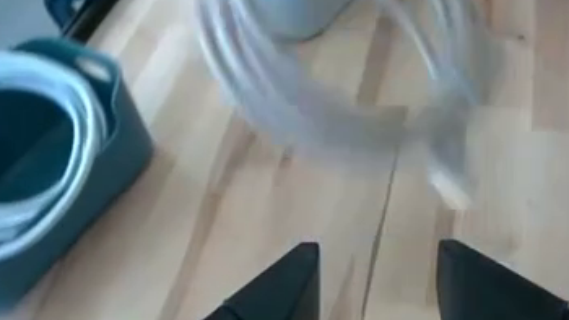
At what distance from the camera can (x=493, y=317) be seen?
7.3 centimetres

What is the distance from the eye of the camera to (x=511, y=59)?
0.39m

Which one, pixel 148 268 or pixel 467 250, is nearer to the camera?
pixel 467 250

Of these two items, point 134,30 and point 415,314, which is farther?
point 134,30

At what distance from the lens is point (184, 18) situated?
1.843 ft

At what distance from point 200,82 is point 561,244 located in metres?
0.33

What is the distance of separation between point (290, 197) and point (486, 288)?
29.6 centimetres

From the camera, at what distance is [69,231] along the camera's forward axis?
393 mm

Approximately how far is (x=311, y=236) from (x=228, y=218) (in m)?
0.07

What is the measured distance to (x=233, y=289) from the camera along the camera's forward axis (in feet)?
1.11

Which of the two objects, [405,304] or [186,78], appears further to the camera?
[186,78]

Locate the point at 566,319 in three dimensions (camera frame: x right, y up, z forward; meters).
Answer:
(0.038, -0.021, 0.067)

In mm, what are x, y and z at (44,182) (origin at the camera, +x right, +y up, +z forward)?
(-200, -19, 458)

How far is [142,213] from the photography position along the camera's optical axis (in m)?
0.41

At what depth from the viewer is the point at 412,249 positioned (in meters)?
0.32

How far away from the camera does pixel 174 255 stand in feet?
1.22

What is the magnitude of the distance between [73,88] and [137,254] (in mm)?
132

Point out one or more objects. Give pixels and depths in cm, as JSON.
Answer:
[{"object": "blurred coil", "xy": [340, 34], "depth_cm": 47.0}]
